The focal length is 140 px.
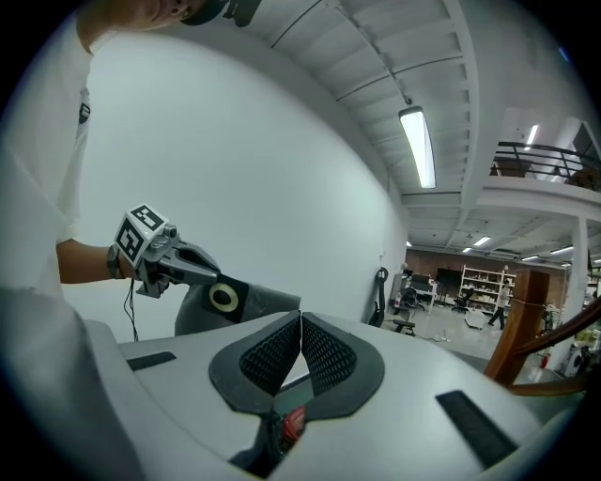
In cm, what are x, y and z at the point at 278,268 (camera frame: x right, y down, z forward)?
(-13.1, 14.5, 74.6)

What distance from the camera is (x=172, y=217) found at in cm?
42.2

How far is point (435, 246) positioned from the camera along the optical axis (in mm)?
4566

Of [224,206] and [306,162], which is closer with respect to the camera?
[224,206]

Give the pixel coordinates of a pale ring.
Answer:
(224, 300)

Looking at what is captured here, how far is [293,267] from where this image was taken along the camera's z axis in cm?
81.1

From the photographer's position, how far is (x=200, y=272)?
0.203 metres

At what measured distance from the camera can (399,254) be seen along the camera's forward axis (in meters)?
2.417

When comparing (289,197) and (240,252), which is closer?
(240,252)

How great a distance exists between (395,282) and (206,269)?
289.6cm

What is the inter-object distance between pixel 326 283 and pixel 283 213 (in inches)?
23.87

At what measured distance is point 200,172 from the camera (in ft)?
1.530

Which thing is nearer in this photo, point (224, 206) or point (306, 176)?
point (224, 206)

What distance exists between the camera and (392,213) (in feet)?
6.262

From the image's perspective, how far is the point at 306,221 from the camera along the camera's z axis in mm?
843

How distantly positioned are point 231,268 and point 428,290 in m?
5.439

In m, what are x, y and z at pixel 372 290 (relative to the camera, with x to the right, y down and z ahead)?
(0.883, 0.630, 1.643)

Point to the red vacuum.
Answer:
(292, 423)

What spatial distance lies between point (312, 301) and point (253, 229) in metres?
0.634
